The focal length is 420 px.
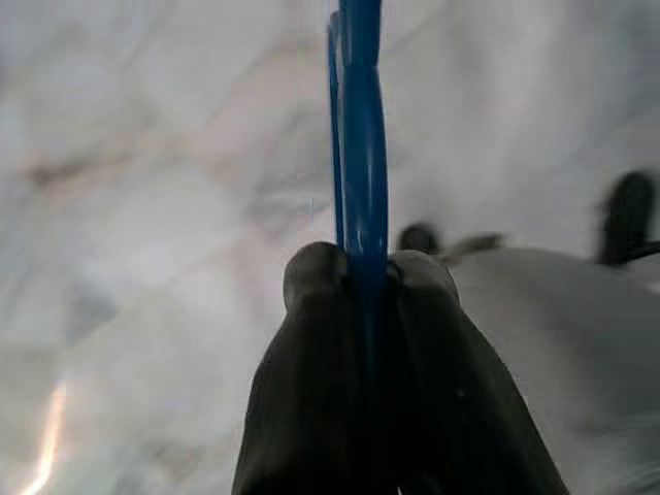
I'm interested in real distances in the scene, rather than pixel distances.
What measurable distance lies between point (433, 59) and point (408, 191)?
7.13 inches

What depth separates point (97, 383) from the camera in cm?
78.3

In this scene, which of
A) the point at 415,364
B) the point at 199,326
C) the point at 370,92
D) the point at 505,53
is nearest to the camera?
the point at 415,364

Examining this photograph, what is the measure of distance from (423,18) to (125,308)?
0.654 metres

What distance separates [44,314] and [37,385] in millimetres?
147

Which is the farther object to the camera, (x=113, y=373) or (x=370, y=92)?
(x=113, y=373)

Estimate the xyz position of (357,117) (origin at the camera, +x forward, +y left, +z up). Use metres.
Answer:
(0.085, -0.004, 0.026)

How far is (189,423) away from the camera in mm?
763

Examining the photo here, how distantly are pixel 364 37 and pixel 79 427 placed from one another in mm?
957

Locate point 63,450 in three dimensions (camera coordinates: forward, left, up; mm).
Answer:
(818, 531, -396)

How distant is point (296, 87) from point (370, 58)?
538 mm

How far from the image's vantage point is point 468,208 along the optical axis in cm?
60.6

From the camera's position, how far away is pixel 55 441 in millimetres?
817

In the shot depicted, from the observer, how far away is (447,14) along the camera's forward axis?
562 mm

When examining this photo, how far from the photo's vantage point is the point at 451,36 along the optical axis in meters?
0.567

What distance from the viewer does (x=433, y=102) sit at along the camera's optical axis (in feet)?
1.909

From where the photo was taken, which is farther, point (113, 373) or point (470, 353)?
point (113, 373)

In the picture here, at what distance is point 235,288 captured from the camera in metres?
0.656

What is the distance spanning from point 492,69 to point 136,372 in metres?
0.763

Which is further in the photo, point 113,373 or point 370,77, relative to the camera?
point 113,373

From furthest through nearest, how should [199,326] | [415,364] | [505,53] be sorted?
[199,326] > [505,53] > [415,364]

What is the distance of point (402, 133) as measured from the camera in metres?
0.591

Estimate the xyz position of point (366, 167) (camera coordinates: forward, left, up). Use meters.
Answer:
(0.083, -0.006, 0.016)
